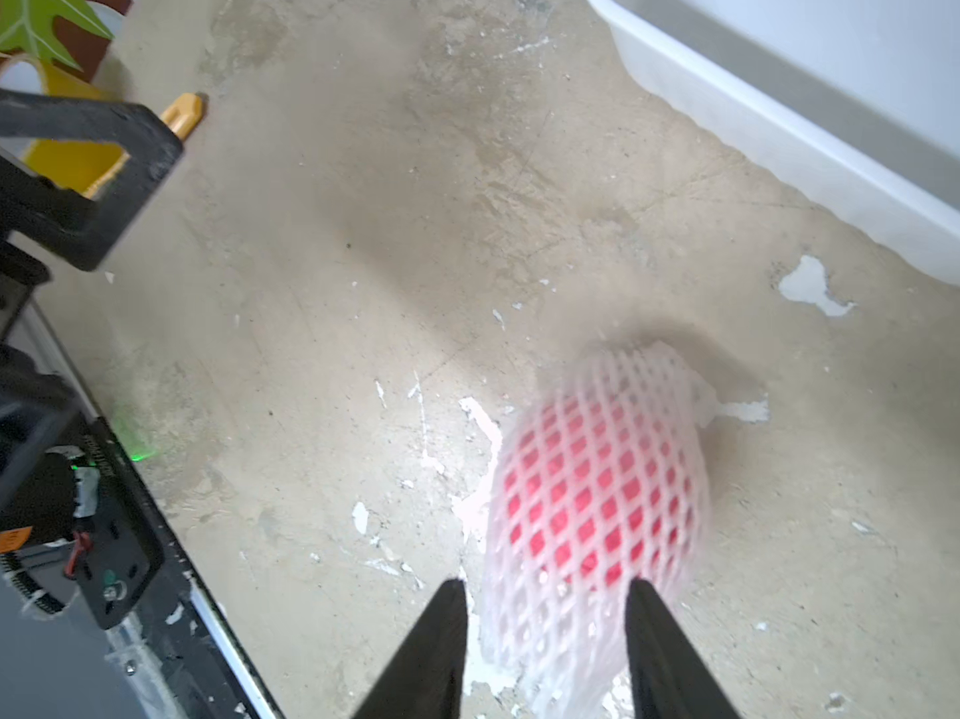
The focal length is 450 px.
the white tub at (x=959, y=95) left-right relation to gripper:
Right
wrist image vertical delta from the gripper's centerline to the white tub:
Up: 0.09 m
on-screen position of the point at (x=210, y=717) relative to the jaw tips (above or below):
Below
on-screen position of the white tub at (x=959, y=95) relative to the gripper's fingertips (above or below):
Above
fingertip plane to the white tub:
0.16 m
